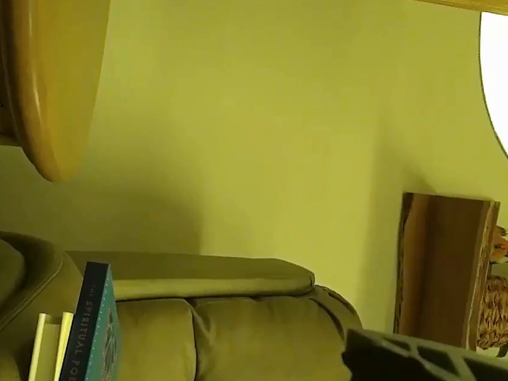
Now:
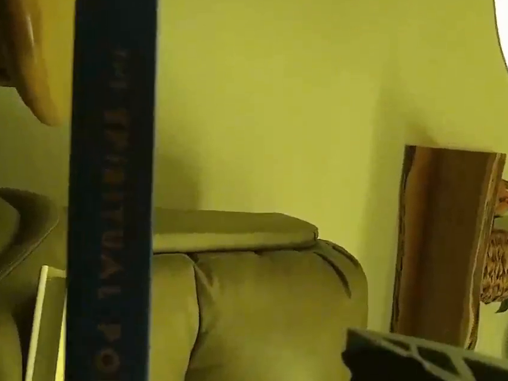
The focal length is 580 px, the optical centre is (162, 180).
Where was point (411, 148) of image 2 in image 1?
[409, 195]
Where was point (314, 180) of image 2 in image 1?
[313, 227]
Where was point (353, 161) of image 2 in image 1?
[351, 208]
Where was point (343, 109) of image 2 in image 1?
[341, 157]
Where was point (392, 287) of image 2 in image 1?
[391, 332]
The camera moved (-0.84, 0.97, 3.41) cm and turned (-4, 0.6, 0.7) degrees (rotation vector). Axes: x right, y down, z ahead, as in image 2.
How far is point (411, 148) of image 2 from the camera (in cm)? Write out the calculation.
Match in image 1: (409, 195)
Lens distortion: small
Corrected for the turn = (409, 195) rotated by (4, -0.6, -0.7) degrees = (402, 152)
Parallax in x = 402 − 411 = -9 px, too small to triangulate
Depth by eye ≈ 130.9 cm
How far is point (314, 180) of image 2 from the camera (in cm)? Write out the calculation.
Match in image 1: (313, 227)
Lens distortion: small
Corrected for the turn = (313, 227) rotated by (4, -0.6, -0.7) degrees = (306, 185)
Parallax in x = 306 − 314 = -8 px, too small to triangulate
Depth by eye ≈ 131.0 cm
